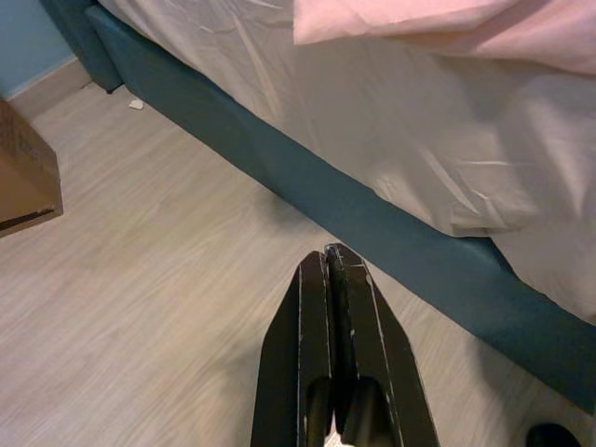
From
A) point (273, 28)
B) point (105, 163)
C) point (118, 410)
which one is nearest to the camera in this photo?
point (273, 28)

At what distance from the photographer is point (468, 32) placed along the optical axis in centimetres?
23.7

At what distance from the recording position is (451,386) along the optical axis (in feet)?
1.802

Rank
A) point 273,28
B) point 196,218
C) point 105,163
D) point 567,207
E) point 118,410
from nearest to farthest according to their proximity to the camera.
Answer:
point 567,207, point 273,28, point 118,410, point 196,218, point 105,163

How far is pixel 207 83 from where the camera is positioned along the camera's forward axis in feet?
2.000

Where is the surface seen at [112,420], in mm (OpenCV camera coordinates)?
(-278, 293, 536)

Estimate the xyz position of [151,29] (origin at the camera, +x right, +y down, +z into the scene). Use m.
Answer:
(-0.244, -0.297, 0.595)

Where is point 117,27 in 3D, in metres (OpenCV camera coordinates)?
(-0.361, -0.364, 0.724)

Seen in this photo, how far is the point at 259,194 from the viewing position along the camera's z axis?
29.33 inches

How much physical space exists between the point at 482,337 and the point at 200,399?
0.429m

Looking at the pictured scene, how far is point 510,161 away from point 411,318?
13.67 inches

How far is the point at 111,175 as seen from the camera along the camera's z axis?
0.795 meters

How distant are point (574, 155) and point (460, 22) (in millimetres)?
144

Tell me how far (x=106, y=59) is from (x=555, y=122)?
928 millimetres

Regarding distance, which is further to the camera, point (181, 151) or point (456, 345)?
point (181, 151)

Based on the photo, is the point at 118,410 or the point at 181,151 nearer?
the point at 118,410

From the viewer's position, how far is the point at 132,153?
82.8 cm

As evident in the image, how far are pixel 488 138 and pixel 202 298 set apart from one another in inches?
19.40

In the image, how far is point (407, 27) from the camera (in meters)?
0.223

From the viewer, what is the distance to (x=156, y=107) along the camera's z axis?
0.867m

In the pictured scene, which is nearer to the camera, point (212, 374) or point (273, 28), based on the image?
point (273, 28)

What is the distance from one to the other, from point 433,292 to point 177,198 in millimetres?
507

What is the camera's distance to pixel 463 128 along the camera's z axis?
337mm
